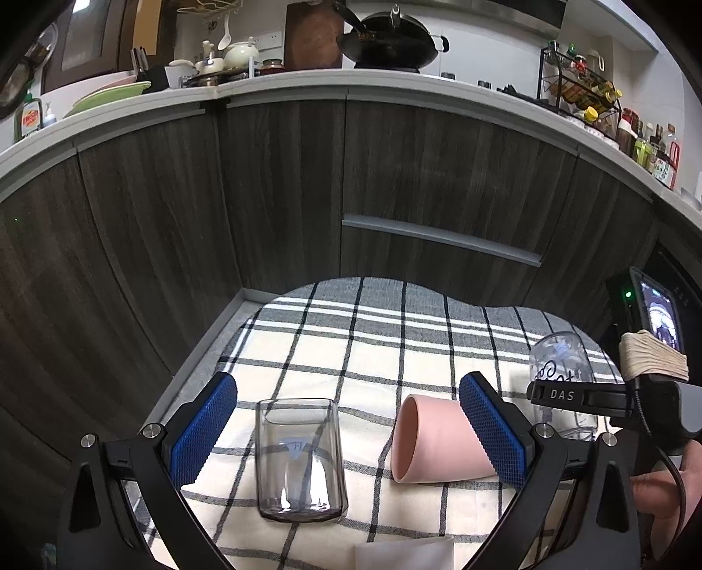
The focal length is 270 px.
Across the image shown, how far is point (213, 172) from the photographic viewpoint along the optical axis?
2.150 ft

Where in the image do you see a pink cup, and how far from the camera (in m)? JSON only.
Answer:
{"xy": [432, 443], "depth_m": 0.154}

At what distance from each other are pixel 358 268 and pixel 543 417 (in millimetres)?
651

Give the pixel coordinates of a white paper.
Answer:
[404,555]

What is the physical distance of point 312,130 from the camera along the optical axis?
568 millimetres

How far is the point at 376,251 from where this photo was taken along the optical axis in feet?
2.447

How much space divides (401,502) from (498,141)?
678 mm

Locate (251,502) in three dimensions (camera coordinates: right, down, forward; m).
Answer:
(-0.080, 0.169, 0.164)

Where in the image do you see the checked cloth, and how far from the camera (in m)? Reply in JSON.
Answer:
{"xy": [351, 346], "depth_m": 0.305}

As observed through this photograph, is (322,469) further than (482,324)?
No

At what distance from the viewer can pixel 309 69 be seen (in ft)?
2.778

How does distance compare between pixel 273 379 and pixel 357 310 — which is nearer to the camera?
pixel 273 379

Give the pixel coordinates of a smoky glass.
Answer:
(301, 460)

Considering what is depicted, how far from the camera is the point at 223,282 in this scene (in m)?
0.849

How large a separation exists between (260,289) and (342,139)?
0.609m

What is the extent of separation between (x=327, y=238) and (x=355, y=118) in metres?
0.348

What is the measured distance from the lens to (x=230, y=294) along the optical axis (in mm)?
903

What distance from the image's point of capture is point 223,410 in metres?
0.091

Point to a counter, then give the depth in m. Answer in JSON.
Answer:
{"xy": [306, 86], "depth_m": 0.488}

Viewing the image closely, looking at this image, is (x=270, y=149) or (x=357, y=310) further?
(x=270, y=149)

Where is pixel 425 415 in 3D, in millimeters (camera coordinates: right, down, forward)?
(53, 81, 167)

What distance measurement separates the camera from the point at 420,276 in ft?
2.498
